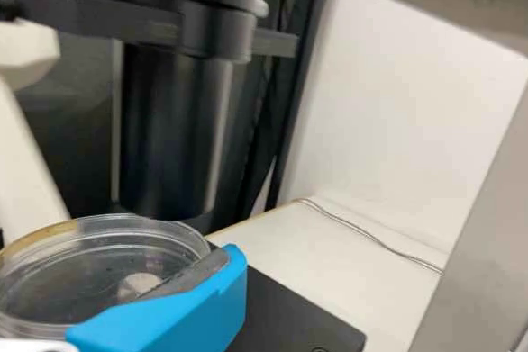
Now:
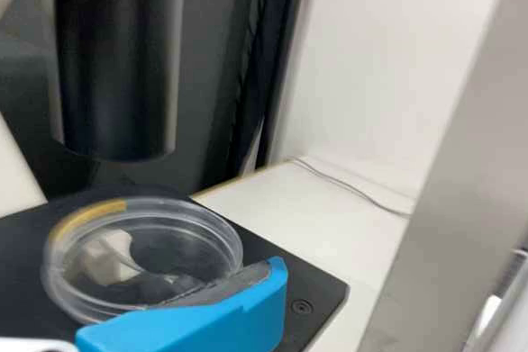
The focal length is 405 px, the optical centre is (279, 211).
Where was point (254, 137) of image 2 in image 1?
[265, 178]
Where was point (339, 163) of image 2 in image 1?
[348, 205]
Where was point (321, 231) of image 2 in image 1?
[330, 274]
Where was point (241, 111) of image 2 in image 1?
[254, 153]
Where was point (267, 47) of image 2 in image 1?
[280, 94]
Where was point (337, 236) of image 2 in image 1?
[346, 279]
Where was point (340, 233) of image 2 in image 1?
[349, 276]
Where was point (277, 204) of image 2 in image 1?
[286, 245]
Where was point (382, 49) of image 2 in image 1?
[391, 98]
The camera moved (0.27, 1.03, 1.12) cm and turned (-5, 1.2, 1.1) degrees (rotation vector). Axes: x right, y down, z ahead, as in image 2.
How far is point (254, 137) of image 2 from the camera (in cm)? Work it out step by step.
Match in image 1: (265, 178)
Lens distortion: small
Without the rotation = (265, 178) rotated by (5, -1.2, -1.1) degrees = (255, 142)
Shift in y = 142 − 137 = 5 px, too small to triangulate
Estimated depth ≈ 96.7 cm
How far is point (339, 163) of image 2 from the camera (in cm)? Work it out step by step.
Match in image 1: (348, 205)
Lens distortion: small
Without the rotation = (348, 205) rotated by (5, -1.2, -1.1) degrees = (339, 168)
Shift in y = 168 − 163 = 5 px, too small to triangulate
Estimated depth ≈ 90.1 cm
